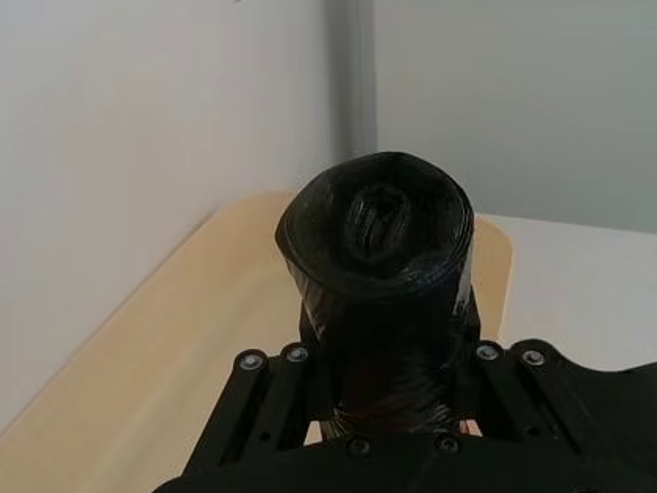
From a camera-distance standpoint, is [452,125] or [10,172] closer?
[10,172]

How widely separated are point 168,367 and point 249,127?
258mm

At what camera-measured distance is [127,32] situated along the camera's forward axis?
0.42 m

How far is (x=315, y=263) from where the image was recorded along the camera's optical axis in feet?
0.47

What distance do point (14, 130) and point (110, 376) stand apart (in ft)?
0.60

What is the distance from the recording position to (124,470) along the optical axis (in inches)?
16.89

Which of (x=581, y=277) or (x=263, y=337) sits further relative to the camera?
(x=581, y=277)

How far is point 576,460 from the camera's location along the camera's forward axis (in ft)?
0.38

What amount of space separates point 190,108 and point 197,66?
36mm

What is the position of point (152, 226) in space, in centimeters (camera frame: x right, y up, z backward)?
(-13.4, 1.6, -48.3)

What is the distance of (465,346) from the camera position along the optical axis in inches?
6.33

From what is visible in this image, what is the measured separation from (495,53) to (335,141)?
25.7 cm

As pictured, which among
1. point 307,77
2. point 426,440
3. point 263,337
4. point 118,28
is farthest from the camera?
point 307,77

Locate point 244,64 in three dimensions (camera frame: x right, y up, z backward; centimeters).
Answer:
(-7.9, 17.3, -59.6)

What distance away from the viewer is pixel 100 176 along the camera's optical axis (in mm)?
417

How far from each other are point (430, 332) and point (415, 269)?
0.057 ft

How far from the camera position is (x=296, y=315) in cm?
54.4

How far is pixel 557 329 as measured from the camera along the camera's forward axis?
52.9 centimetres

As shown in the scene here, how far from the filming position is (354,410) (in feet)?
0.53

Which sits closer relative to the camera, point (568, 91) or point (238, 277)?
point (238, 277)

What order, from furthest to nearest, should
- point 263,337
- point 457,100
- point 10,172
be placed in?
point 457,100 > point 263,337 > point 10,172

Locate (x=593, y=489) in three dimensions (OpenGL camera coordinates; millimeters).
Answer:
(48, -44, -108)

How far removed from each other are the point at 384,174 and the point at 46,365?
1.049ft
